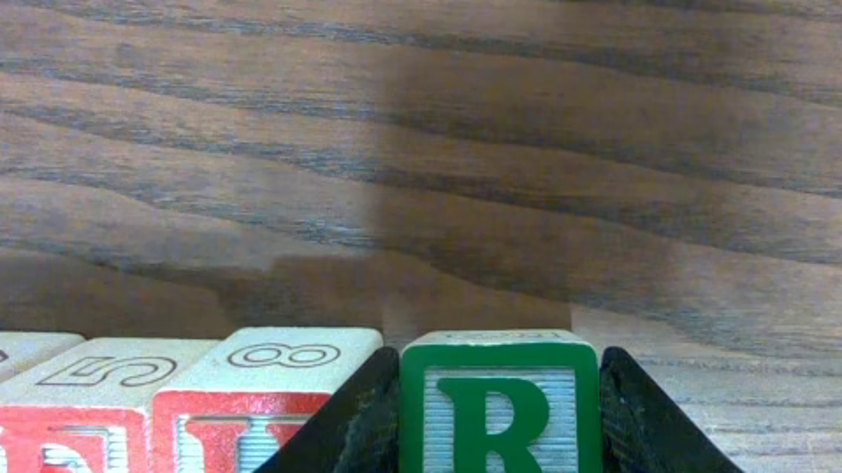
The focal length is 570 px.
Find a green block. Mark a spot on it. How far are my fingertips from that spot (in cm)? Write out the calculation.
Where the fingertips would meet: at (485, 381), depth ≈ 9.5 cm
Green block: at (500, 407), depth ≈ 8.0 cm
Forward = object depth − fingertip depth = 8.0 − 9.5 = -1.5 cm
Right of the fingertips ≈ 0.2 cm
Down from the fingertips ≈ -0.2 cm
Straight-line distance = √(forward² + right² + down²) = √((-1.5)² + 0.2² + (-0.2)²) = 1.5 cm
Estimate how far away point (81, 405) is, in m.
0.086
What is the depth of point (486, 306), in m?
0.115
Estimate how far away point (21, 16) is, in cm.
11.1
